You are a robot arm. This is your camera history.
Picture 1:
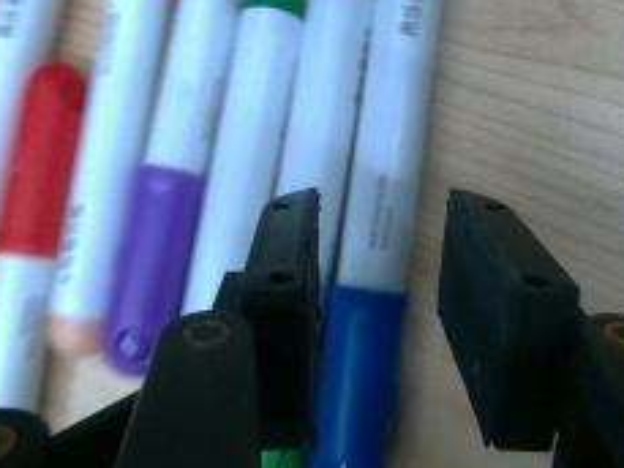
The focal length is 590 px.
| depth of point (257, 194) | 13.2 cm |
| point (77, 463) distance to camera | 6.4 cm |
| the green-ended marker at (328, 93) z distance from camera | 12.8 cm |
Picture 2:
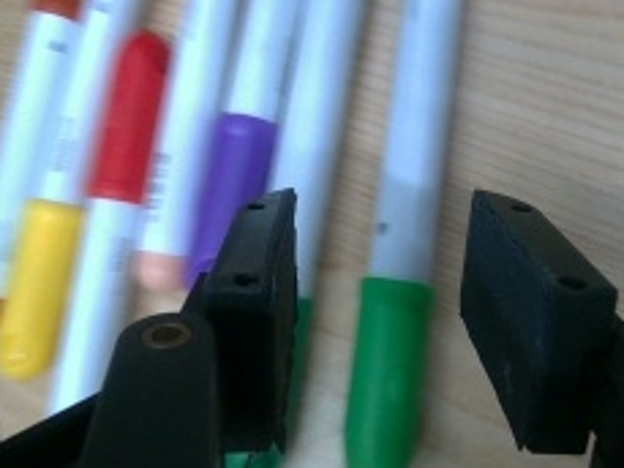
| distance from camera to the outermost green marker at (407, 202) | 13.5 cm |
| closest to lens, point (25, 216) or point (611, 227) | point (611, 227) |
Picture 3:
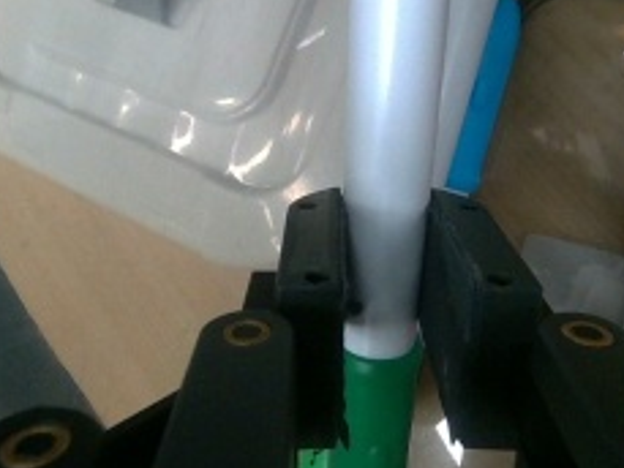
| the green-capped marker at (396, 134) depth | 8.8 cm |
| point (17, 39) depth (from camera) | 20.0 cm |
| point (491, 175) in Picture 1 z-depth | 13.4 cm |
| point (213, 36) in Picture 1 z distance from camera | 13.4 cm |
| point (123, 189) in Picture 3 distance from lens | 18.8 cm |
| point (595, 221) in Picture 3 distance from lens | 14.3 cm |
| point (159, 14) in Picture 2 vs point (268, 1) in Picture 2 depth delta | 2.4 cm |
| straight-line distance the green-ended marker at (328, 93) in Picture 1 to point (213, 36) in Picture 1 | 3.0 cm |
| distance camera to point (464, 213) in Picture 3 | 9.5 cm |
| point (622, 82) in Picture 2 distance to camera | 13.9 cm |
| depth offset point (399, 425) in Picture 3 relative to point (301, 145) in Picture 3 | -5.3 cm |
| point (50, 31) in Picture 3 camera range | 19.3 cm |
